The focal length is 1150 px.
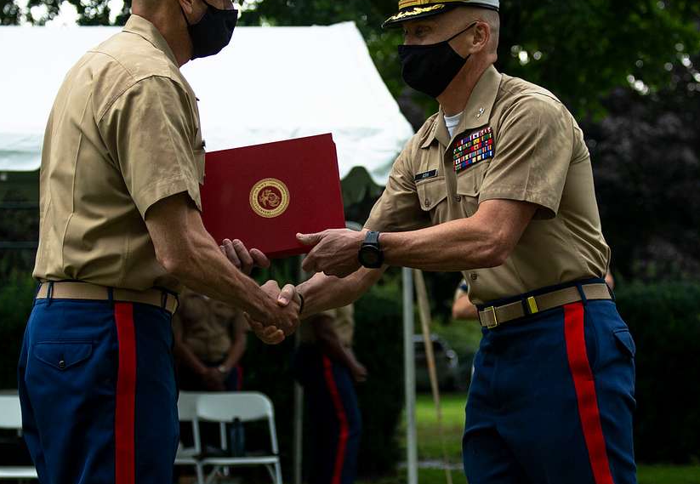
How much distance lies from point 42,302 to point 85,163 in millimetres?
434

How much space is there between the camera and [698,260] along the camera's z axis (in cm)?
2473

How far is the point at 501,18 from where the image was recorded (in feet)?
41.9

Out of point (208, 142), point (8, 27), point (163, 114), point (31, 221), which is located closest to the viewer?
point (163, 114)

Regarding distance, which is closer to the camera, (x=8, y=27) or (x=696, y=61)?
(x=8, y=27)

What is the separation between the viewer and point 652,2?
46.5 ft

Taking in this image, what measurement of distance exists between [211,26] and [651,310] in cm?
892

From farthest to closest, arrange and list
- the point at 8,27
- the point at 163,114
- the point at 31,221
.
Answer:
1. the point at 31,221
2. the point at 8,27
3. the point at 163,114

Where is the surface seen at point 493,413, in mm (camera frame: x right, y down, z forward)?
(465, 555, 3729)

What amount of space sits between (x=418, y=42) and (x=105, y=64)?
1.16 m

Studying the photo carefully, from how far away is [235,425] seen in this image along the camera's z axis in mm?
7544

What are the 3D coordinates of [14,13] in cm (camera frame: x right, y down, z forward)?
(-326, -222, 1108)

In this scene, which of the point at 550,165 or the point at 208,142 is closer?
the point at 550,165

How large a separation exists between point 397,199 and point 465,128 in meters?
0.48

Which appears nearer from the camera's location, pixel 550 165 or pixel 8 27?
pixel 550 165

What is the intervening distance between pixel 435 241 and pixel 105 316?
41.1 inches

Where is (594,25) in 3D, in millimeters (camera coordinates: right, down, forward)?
(2737, -2432, 12853)

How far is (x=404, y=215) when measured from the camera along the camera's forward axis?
167 inches

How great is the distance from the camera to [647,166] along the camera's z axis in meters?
24.4

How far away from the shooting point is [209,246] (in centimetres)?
334

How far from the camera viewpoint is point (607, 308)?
372cm

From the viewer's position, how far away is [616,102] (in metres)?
24.7

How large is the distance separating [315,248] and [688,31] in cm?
1209
